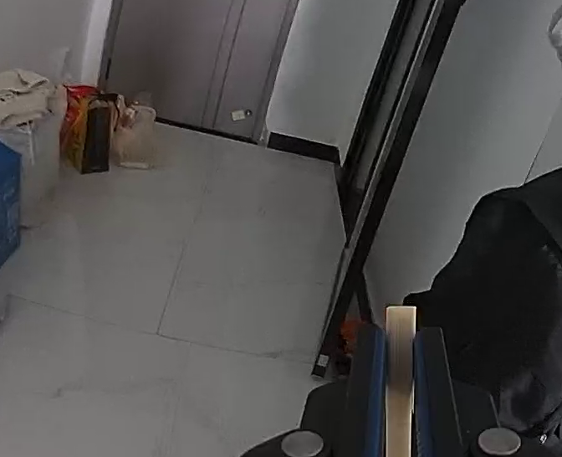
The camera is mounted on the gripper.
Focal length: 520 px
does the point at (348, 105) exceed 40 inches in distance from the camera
Yes.
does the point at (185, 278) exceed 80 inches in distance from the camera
No.
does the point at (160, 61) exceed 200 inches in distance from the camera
No.
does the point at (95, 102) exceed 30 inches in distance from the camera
Yes.
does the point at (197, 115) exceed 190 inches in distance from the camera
No.
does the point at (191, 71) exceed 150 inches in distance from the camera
No.
